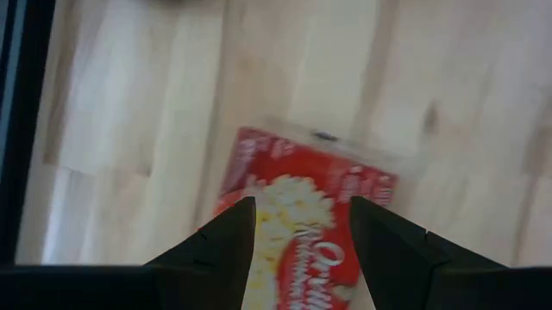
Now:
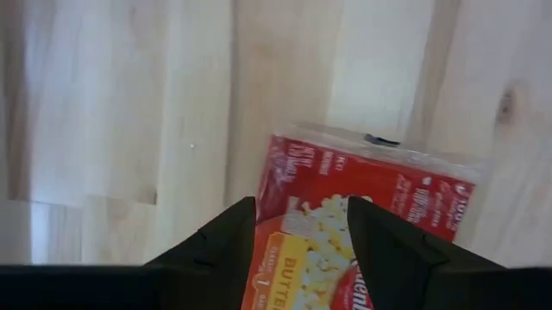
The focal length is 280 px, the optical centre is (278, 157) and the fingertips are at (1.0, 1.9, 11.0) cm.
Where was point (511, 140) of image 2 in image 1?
[435, 144]
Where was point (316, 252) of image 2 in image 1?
[268, 223]
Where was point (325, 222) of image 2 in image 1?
[276, 197]
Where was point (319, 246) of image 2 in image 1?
[270, 217]
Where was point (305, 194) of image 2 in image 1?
[262, 173]
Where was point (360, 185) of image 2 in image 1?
[306, 169]
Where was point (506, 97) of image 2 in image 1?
[431, 113]
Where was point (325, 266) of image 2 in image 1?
[274, 235]
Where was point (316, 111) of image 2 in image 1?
[279, 112]
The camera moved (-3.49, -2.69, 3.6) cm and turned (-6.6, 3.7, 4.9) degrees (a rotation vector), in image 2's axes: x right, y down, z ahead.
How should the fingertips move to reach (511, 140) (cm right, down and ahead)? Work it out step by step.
Match in image 1: (435, 144)
Lens distortion: small
Without the rotation = (435, 144) rotated by (6.6, -3.7, -4.9) degrees = (411, 100)
Shift in x = 411 − 511 = -100 px
Pixels from centre = 411 − 278 = 133 px
Depth = (focal length × move right − pixels from centre × move ahead) ÷ shift = (280 × (-3.49) − 133 × 3.6) ÷ (-100) = (-977.2 − 478.8) ÷ (-100) = -1456 ÷ (-100) = 14.6 cm
Right of the camera ≈ 12.3 cm
Down from the camera ≈ -0.9 cm
From the fingertips = (right, down, depth) − fingertips = (12.3, -0.9, 14.6) − (1.0, 1.9, 11.0) = (11.3, -2.8, 3.6) cm
Between the fingers? no
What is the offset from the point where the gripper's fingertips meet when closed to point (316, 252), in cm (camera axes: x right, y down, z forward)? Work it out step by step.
Match in image 1: (268, 223)
Lens distortion: small
Without the rotation = (268, 223) rotated by (6.6, -3.7, -4.9) degrees = (254, 191)
Shift in x = 254 − 316 = -62 px
Pixels from centre = 254 − 278 = -24 px
Depth = (focal length × move right − pixels from centre × move ahead) ÷ shift = (280 × (-3.49) − (-24) × 3.6) ÷ (-62) = (-977.2 − (-86.4)) ÷ (-62) = -890.8 ÷ (-62) = 14.4 cm
Right of the camera = (x − centre x) × depth ÷ focal length = (316 − 278) × 14.4 ÷ 280 = 2.0 cm
Down from the camera = (y − centre y) × depth ÷ focal length = (252 − 157) × 14.4 ÷ 280 = 4.9 cm
From the fingertips = (right, down, depth) − fingertips = (2.0, 4.9, 14.4) − (1.0, 1.9, 11.0) = (1.0, 3.0, 3.4) cm
Between the fingers? no
